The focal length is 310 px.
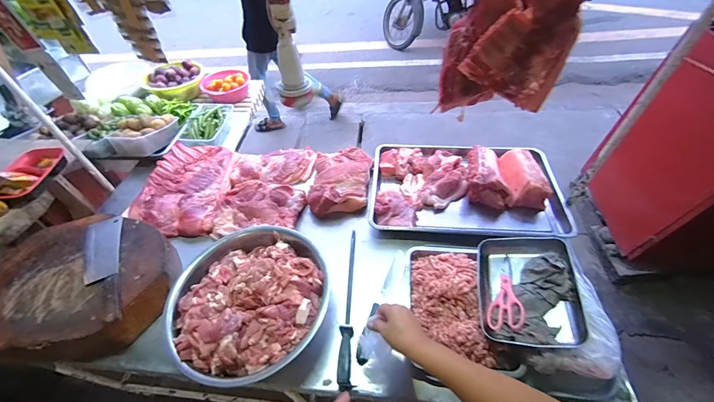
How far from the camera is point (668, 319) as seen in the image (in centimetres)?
137.7

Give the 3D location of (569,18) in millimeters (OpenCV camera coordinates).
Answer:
(338, -290, 485)

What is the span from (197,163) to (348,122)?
5.470 ft

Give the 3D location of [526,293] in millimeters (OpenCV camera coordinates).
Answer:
(377, 207, 680)

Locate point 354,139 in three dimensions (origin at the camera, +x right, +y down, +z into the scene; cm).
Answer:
(-2.3, -51.8, 259.1)

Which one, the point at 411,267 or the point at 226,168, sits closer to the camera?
the point at 411,267

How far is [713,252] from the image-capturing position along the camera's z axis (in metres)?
1.344

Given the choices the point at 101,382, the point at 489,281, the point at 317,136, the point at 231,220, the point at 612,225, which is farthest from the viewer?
the point at 317,136

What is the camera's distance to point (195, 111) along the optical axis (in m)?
1.334

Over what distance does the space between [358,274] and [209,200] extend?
1.828ft

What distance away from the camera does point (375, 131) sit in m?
2.641

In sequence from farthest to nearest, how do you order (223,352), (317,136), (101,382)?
(317,136) → (101,382) → (223,352)

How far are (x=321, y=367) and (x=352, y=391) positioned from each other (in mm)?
91

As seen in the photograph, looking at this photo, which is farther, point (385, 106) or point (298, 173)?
point (385, 106)

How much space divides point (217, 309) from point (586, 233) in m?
1.854

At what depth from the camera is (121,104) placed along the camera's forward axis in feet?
4.445

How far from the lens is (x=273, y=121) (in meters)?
2.619

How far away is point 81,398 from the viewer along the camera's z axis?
120.4cm

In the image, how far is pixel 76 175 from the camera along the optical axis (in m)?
1.135

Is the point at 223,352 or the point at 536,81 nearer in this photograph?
the point at 536,81

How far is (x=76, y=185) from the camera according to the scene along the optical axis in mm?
1125

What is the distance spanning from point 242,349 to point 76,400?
1158mm

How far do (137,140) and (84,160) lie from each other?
0.593 feet
